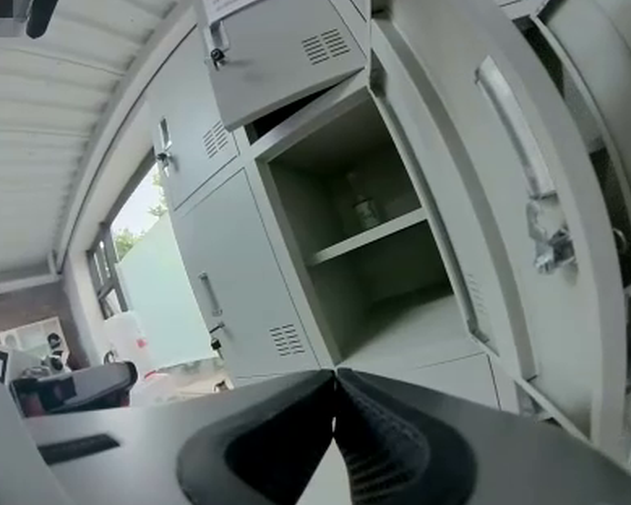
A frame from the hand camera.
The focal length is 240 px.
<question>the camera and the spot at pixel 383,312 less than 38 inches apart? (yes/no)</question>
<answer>Yes.</answer>
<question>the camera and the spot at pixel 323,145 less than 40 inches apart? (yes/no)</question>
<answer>Yes.</answer>
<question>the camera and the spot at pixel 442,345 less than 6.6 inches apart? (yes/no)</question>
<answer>No.</answer>
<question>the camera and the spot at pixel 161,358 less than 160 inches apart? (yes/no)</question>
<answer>Yes.</answer>
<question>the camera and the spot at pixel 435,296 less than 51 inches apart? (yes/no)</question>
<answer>Yes.</answer>
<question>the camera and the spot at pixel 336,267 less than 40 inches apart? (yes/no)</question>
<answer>Yes.</answer>
